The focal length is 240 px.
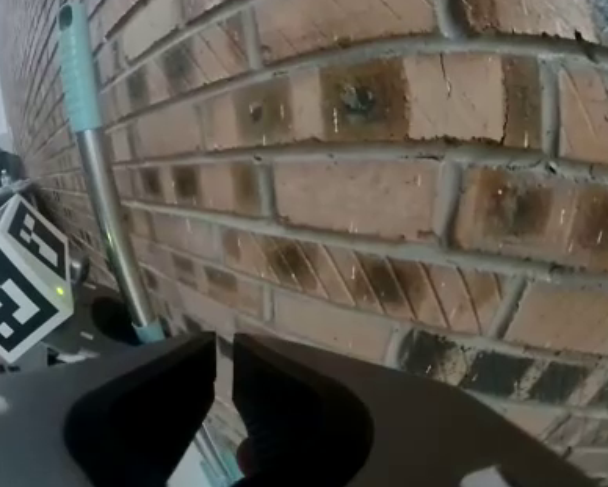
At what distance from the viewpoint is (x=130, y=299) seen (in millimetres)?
155

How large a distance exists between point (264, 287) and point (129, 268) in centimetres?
12.9

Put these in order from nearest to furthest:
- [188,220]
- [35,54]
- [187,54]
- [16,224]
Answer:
1. [16,224]
2. [187,54]
3. [188,220]
4. [35,54]

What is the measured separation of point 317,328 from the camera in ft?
0.74

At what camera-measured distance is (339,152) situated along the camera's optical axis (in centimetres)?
14.9

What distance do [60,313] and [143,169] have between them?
0.22m

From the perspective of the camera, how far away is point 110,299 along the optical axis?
6.74 inches

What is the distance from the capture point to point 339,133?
0.14 m

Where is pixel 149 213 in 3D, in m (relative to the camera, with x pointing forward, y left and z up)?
(0.279, 0.212, 0.039)

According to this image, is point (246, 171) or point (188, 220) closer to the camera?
point (246, 171)

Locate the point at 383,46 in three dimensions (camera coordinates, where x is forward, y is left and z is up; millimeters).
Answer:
(110, -52, 106)

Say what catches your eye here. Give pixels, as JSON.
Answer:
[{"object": "mop handle", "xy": [102, 188]}]

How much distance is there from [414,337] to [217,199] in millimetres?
207

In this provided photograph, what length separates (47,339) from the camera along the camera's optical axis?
0.276 feet

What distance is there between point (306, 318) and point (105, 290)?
0.656 feet

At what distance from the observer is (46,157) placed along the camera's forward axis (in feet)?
1.64

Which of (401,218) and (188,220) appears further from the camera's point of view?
(188,220)

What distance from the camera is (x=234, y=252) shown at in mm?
233
